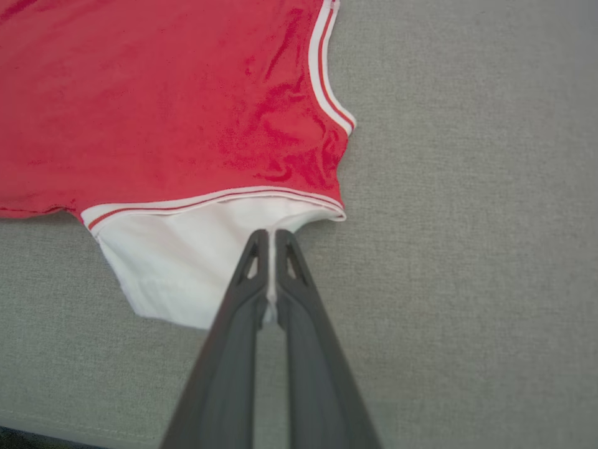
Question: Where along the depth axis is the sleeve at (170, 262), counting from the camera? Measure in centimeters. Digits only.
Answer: 15.4

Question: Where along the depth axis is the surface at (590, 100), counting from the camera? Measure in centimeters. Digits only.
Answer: 25.7

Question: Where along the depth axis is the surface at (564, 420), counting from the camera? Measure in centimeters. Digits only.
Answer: 19.1

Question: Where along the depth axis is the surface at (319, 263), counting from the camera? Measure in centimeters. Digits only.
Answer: 20.9

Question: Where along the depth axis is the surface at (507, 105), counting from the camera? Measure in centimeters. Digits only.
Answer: 25.0

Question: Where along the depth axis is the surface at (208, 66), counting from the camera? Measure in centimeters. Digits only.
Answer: 25.3

